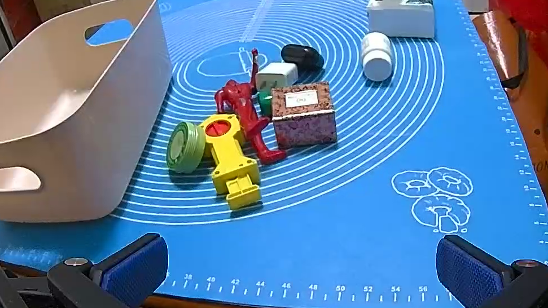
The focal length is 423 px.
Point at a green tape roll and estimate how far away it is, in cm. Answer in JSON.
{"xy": [185, 147], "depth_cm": 37.7}
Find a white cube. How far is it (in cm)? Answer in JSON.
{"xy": [275, 74], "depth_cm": 46.5}
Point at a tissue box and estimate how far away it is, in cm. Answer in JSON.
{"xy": [402, 5], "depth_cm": 53.5}
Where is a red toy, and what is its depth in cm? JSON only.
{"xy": [246, 109], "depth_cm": 42.3}
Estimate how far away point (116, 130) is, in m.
0.364
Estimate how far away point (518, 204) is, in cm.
32.6
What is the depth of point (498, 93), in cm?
44.8
